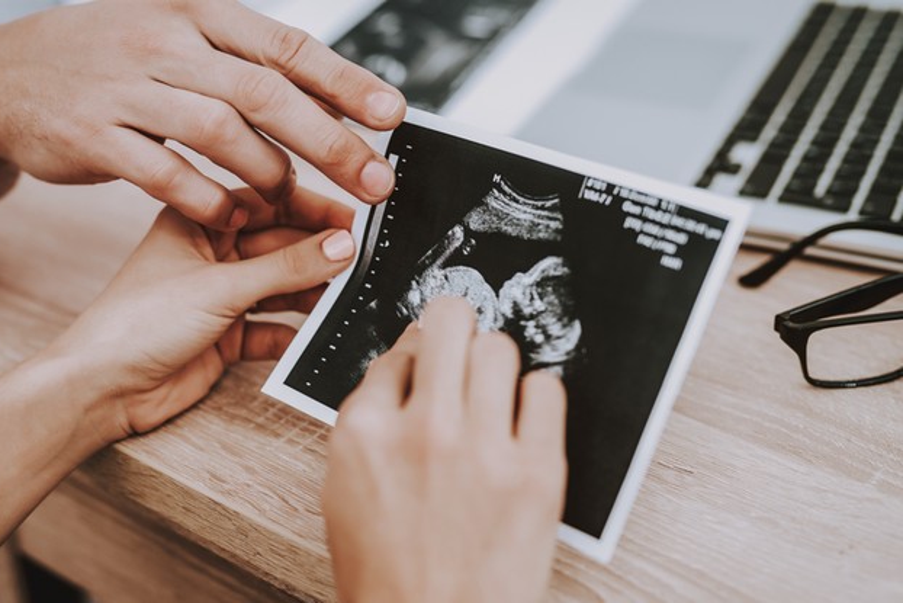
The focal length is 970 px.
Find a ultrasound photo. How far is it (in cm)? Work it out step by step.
Position in the image: (527, 288)
Edge pixels: (362, 249), (697, 336)
Span in pixels = √((697 - 362)² + (336 - 249)²) = 346 px
Actual span ≈ 11.6 cm
Distance from the camera = focal length · actual span / span in pixels = 970 · 11.6 / 346 = 32.5 cm
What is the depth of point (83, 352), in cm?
35.9
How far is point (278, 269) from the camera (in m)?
0.361
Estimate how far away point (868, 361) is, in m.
0.374
